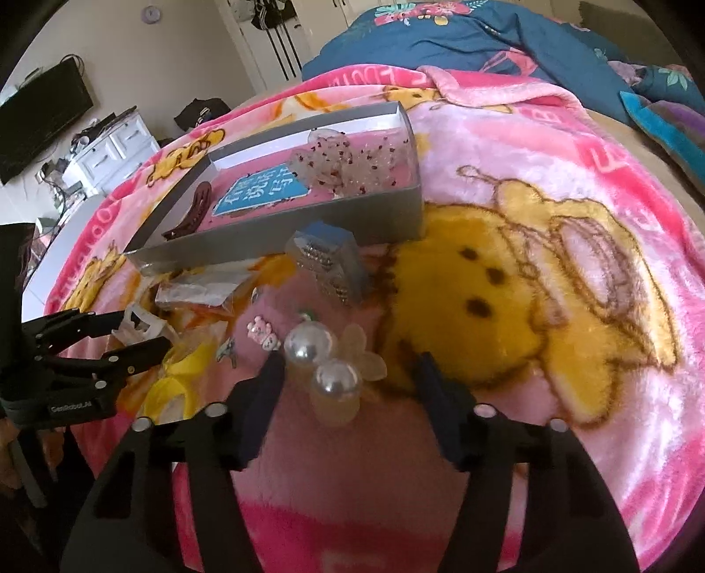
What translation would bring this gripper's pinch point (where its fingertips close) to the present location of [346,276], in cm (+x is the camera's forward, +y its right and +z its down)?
(0.7, -0.3, -4.3)

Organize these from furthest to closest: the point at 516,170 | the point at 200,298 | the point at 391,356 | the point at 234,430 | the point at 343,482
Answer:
1. the point at 516,170
2. the point at 200,298
3. the point at 391,356
4. the point at 343,482
5. the point at 234,430

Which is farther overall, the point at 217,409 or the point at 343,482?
the point at 343,482

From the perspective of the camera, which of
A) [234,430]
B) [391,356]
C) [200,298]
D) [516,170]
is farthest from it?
[516,170]

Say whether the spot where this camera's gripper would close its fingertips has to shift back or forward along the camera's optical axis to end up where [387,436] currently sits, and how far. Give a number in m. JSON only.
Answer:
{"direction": "back", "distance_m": 0.026}

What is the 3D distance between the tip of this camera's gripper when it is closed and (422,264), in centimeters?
7.4

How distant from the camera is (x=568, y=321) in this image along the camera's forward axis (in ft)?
0.348

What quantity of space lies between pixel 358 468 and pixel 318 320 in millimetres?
83

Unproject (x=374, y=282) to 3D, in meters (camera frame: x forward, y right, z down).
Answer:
(0.161, 0.014, -0.004)

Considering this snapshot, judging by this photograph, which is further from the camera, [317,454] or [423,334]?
[423,334]

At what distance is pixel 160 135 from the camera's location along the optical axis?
147.7cm

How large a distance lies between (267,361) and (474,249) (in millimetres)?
134

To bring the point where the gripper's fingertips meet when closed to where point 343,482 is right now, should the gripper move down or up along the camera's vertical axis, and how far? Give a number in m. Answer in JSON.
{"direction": "down", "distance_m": 0.045}

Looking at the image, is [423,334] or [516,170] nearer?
[423,334]

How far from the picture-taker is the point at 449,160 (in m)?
0.218

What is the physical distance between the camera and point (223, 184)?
1.072 ft

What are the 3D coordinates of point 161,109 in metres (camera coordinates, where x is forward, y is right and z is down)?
(1.405, -1.530, -1.460)

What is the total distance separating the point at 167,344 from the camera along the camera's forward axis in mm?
150

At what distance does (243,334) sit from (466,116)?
320 millimetres

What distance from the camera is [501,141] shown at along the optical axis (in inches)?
8.46

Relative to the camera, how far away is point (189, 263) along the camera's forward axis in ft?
0.707

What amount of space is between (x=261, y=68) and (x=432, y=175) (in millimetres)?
3538

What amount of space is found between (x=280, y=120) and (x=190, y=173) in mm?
250

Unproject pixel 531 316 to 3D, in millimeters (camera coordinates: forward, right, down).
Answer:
(117, 93, 14)

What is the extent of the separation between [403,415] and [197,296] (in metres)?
0.147

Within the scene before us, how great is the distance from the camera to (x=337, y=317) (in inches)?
5.92

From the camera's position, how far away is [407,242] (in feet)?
0.576
